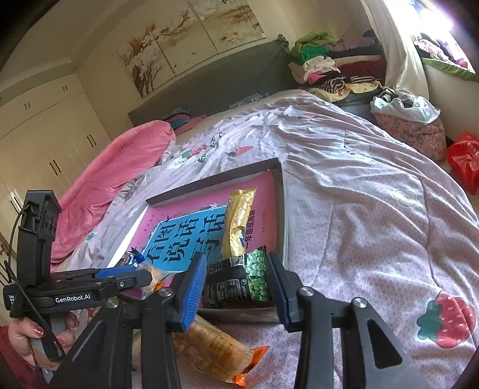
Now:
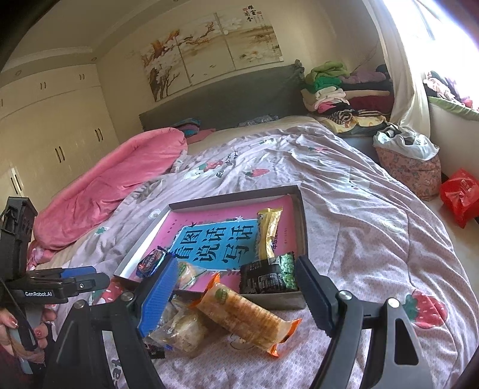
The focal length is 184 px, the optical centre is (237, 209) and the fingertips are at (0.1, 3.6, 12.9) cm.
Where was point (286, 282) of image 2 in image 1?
[253, 291]
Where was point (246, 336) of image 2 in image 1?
[197, 362]
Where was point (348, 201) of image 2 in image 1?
[344, 170]
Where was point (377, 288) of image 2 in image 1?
[388, 291]
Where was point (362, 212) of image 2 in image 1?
[362, 182]
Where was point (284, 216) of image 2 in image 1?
[261, 197]
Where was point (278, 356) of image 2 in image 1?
[245, 386]
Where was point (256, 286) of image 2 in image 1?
[215, 297]
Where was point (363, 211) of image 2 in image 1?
[364, 180]
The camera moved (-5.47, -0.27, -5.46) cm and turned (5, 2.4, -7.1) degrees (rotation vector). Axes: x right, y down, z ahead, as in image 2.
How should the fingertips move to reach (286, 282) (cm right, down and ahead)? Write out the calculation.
Same point in image 1: (253, 291)
Lens distortion: too large to triangulate
Depth ≈ 18.1 cm
Right of the camera ≈ 5.2 cm
Down from the camera ≈ 7.8 cm
Offset = (right, down, depth) − fingertips = (5.2, 7.8, 18.1) − (0.1, 3.6, 12.9) = (5.1, 4.2, 5.2) cm
Between the fingers? no
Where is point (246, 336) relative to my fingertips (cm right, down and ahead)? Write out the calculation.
Same point in image 1: (197, 362)
Lens distortion: too large to triangulate
Depth ≈ 14.0 cm
Right of the camera ≈ 0.8 cm
Down from the camera ≈ 11.7 cm
Offset = (right, down, depth) − fingertips = (0.8, 11.7, 14.0) − (0.1, 3.6, 12.9) = (0.7, 8.1, 1.1) cm
Between the fingers? no
